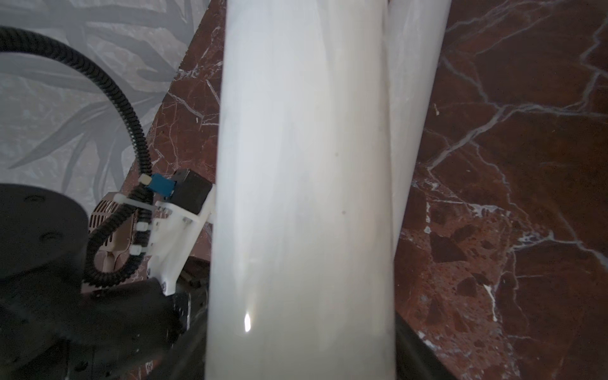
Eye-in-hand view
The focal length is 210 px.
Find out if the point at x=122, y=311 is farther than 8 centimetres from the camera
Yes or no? yes
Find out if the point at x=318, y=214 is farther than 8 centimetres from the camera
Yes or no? no
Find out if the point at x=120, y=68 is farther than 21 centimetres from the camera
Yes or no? yes
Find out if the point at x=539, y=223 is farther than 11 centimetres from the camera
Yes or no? yes
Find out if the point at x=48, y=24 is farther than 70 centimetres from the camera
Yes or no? no
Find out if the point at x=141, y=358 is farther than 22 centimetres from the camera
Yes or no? no
